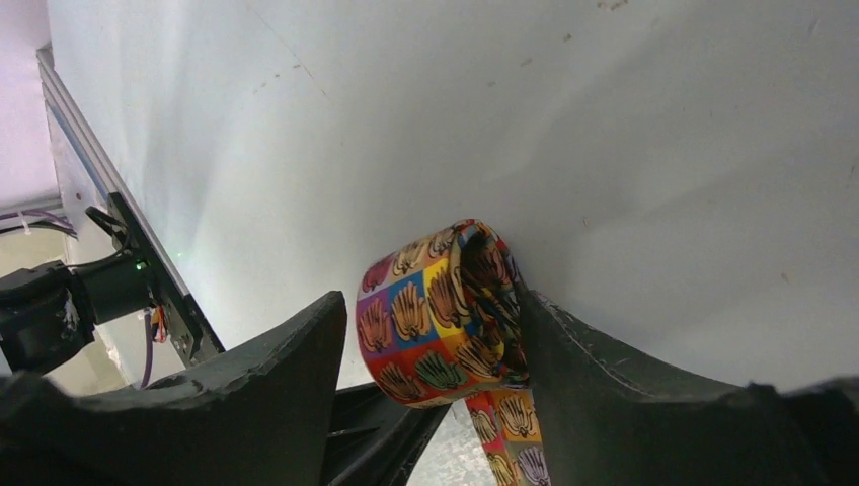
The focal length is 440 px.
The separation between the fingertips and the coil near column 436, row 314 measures 0.012 m.
